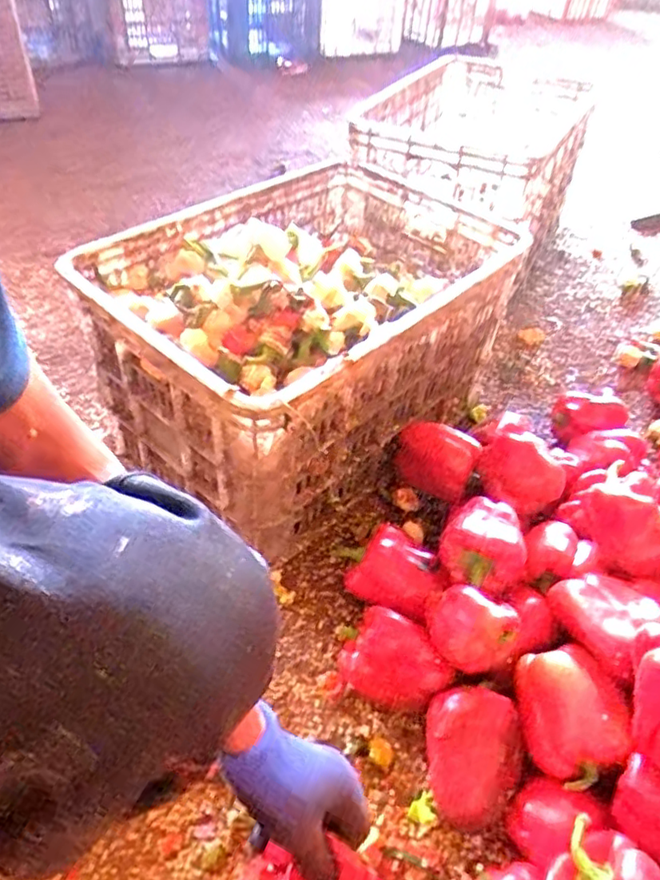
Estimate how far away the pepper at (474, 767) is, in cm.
59.9
